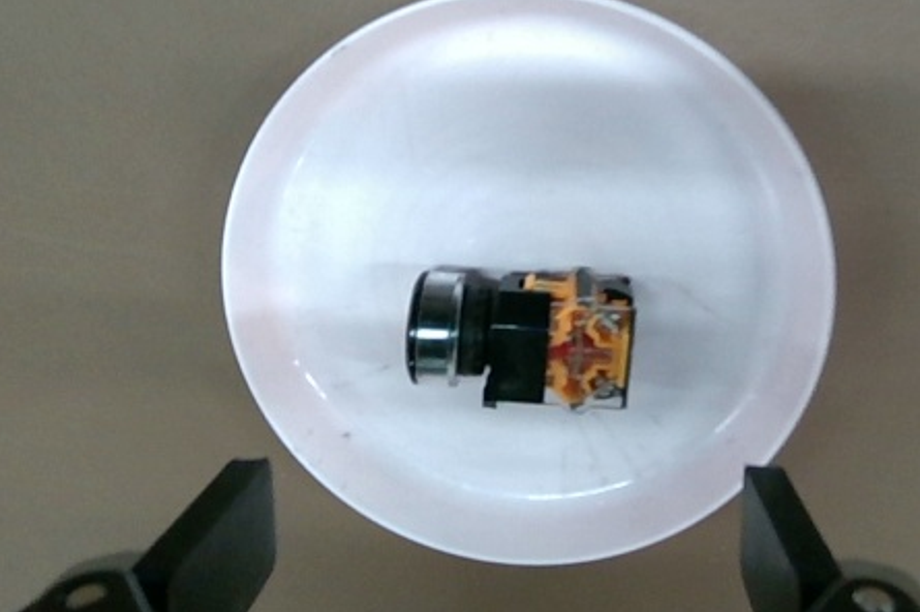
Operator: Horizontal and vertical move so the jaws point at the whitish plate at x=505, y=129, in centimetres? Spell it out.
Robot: One centimetre to the left / seven centimetres up
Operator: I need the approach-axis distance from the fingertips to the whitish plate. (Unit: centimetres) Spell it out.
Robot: Nine centimetres
